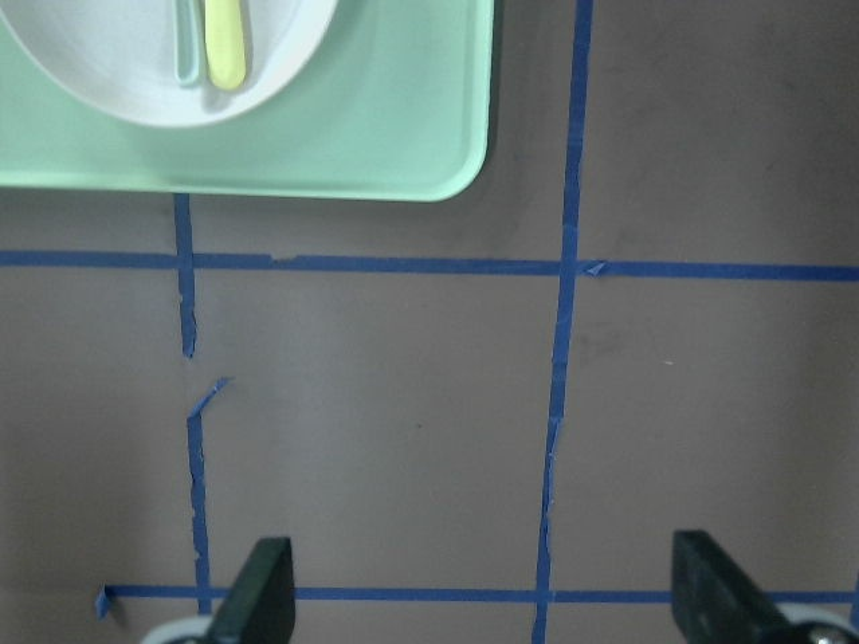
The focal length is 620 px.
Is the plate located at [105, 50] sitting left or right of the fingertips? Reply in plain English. Left, judging by the image.
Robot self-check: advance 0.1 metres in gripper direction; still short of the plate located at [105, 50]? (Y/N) Y.
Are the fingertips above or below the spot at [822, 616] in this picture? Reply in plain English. In the picture, the fingertips are above the spot at [822, 616].
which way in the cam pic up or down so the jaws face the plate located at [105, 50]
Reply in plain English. Up.
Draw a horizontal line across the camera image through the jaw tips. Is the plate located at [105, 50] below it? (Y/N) N.
